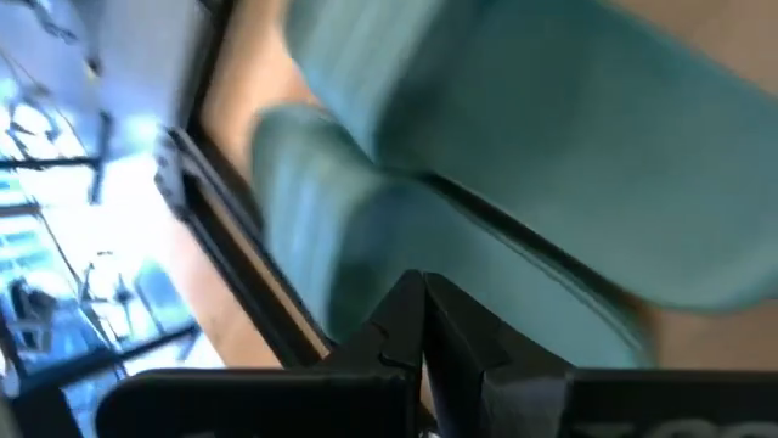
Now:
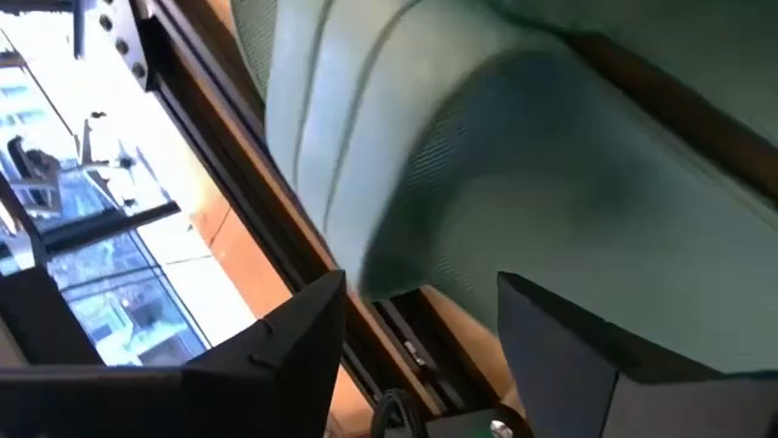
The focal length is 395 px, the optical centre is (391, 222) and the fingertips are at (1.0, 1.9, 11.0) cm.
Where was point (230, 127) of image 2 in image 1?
[240, 243]
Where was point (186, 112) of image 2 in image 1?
[209, 234]
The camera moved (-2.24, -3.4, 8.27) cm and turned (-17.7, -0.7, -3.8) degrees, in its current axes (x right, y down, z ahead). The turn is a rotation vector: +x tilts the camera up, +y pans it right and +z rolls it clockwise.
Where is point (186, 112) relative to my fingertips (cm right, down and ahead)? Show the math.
In image 1: (209, 234)
Lens distortion: small
With the camera's turn undone = (209, 234) rotated by (17.7, 0.7, 3.8) degrees = (211, 97)
Disparity in x = 211 − 186 = 25 px
Pixels from centre = 211 − 391 = -180 px
Depth = (focal length × move right − pixels from centre × move ahead) ÷ disparity = (395 × (-2.24) − (-180) × 8.27) ÷ 25 = (-884.8 − (-1488.6)) ÷ 25 = 603.8 ÷ 25 = 24.2 cm
Right of the camera ≈ -12.7 cm
Down from the camera ≈ -6.8 cm
From the fingertips = (right, down, depth) − fingertips = (-12.7, -6.8, 24.2) − (1.0, 1.9, 11.0) = (-13.7, -8.7, 13.2) cm
Is that point where the fingertips would close? no
